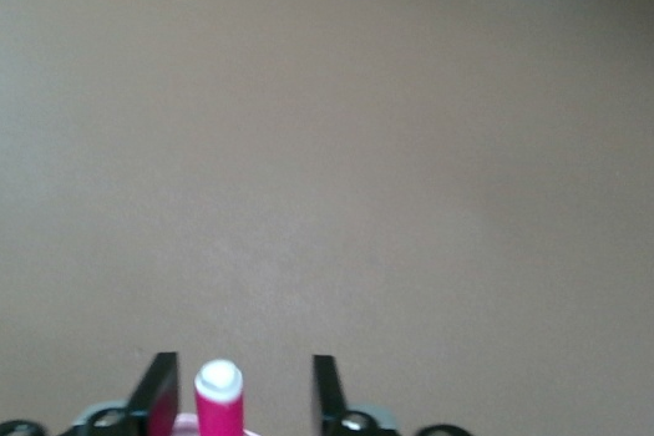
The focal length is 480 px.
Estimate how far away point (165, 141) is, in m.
0.350
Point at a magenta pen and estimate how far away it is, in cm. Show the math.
Location: (219, 380)
Edge pixels: (200, 432), (243, 431)
Apparent size = √((243 - 200)² + (432 - 431)²) = 43 px
True size ≈ 1.4 cm
Distance = focal length · true size / apparent size = 480 · 1.4 / 43 = 15.6 cm
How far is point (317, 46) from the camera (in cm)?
37.9
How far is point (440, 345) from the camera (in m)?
0.274
